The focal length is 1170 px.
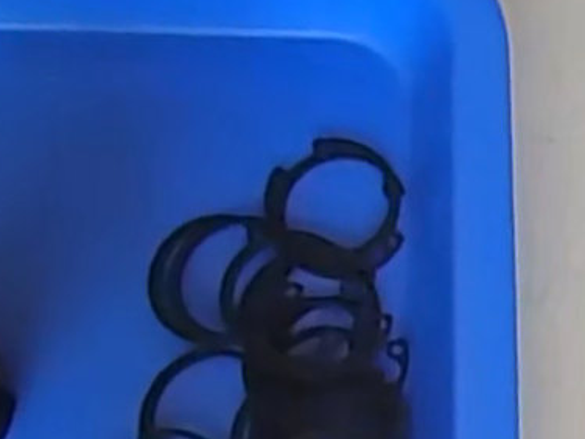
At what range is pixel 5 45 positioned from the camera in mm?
339

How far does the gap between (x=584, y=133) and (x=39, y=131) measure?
151mm

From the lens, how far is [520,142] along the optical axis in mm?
320

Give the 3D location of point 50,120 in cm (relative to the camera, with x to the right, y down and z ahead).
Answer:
(-6.6, -2.7, 33.2)

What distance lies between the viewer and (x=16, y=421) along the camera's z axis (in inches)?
11.61

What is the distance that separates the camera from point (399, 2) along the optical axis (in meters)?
0.31

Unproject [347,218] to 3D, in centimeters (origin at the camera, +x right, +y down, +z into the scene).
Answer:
(1.5, 0.0, 30.8)

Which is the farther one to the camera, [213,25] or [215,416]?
[213,25]

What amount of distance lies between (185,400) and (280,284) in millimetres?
38

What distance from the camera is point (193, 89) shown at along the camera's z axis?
1.080 ft

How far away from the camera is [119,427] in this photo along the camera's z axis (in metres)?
0.29

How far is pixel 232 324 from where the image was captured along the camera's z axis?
0.979 ft

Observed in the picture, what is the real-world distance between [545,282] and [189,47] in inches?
4.66

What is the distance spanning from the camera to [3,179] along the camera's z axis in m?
0.33

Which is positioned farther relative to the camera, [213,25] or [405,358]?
[213,25]

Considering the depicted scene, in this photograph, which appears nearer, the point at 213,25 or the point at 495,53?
the point at 495,53

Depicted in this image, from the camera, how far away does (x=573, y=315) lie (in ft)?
1.00

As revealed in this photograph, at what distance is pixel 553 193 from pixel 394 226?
0.04m

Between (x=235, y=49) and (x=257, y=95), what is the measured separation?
0.01 m

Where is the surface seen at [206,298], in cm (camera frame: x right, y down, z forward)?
(-2.2, 2.0, 30.1)

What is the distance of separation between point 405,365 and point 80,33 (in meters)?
0.13
